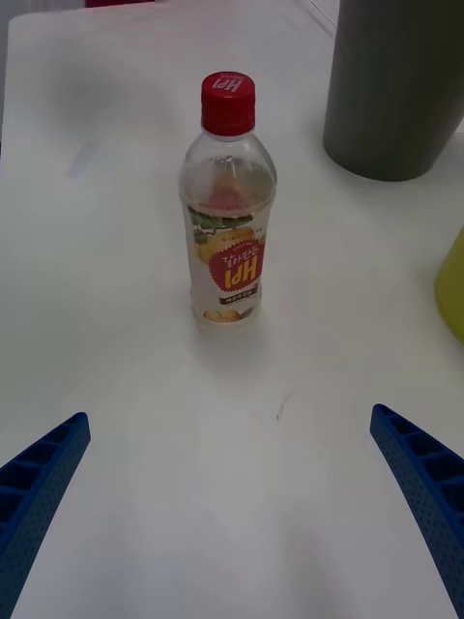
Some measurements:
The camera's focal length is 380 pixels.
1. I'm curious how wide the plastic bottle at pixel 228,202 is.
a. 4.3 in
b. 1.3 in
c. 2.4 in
c
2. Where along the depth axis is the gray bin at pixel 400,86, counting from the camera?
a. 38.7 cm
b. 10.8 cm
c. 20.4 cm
a
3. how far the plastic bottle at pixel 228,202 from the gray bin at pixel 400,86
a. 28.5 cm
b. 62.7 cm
a
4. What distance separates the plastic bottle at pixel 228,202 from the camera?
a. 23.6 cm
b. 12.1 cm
a
